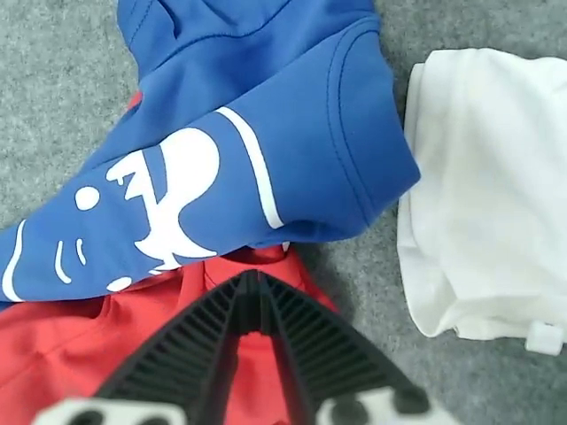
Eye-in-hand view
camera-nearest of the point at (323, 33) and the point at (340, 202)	The point at (340, 202)
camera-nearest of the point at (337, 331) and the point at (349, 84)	The point at (337, 331)
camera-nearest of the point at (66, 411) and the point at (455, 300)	The point at (66, 411)
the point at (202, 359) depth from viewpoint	3.6 inches
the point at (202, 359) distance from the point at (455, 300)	5.0 inches
